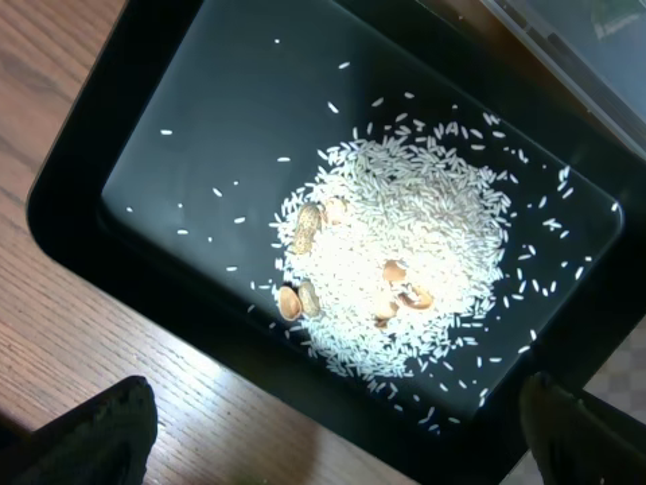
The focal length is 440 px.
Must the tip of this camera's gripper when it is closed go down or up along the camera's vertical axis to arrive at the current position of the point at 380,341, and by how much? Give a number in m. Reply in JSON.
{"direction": "down", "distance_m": 0.022}

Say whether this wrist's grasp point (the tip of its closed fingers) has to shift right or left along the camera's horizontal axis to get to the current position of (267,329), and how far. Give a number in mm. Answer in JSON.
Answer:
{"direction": "left", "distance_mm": 34}

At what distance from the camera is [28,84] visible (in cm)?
23.8

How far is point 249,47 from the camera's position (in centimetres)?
22.4

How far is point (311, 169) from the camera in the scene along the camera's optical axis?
0.765ft

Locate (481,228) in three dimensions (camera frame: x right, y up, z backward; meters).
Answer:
(0.085, 0.008, -0.231)

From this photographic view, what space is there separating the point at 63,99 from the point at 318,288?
172 millimetres

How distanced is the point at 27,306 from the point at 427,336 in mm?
236

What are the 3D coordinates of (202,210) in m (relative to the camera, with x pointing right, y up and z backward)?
(-0.066, 0.017, -0.242)

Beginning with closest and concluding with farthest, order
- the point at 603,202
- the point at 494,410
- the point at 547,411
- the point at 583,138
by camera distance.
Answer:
the point at 547,411 → the point at 583,138 → the point at 603,202 → the point at 494,410

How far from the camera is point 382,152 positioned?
9.00 inches

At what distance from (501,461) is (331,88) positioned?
0.213 metres

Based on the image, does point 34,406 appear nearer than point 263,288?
No

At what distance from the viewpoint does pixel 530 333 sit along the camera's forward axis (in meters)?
0.243

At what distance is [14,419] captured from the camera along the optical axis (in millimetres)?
278

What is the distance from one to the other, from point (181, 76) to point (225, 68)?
2.4 centimetres

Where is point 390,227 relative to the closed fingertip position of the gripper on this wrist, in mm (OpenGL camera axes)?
(34, 42, -135)

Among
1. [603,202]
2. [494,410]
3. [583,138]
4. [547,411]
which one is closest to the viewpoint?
[547,411]

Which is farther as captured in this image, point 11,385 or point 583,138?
point 11,385

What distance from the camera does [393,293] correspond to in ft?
0.784

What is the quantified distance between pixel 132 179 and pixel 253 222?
2.77 inches

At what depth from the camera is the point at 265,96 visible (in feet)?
0.747

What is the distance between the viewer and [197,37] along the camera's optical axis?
22.5 centimetres

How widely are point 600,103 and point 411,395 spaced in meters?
0.186

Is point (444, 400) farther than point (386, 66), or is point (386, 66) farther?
point (444, 400)

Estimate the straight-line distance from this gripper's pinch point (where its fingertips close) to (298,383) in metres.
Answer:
0.147

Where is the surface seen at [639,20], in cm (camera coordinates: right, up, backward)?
(15.5, 10.8, -20.7)
